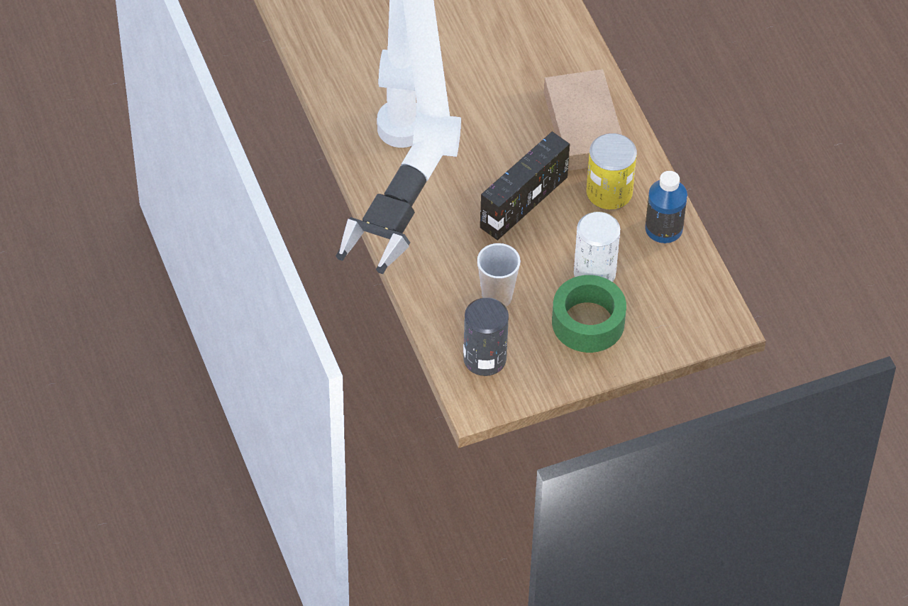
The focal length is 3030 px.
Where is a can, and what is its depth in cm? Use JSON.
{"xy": [596, 245], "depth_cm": 461.5}
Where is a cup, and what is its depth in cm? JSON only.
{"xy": [498, 272], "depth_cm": 468.8}
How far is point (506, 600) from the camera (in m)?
5.160
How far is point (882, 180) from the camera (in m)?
5.693
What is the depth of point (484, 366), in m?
4.591
